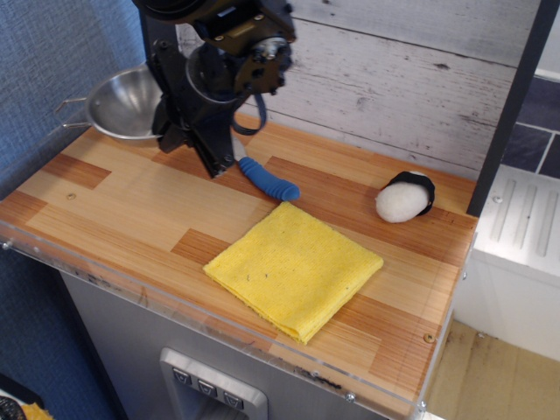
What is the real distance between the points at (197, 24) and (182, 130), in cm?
14.4
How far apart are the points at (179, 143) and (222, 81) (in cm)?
8.8
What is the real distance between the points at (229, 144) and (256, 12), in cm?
14.7
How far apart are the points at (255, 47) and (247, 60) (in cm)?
1.3
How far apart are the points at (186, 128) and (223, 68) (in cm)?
8.8
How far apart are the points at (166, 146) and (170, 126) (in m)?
0.022
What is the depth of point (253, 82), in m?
0.314
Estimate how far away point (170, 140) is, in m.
0.403
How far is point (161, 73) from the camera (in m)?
0.391
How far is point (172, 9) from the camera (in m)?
0.207
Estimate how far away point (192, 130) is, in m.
0.387
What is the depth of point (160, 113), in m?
0.395
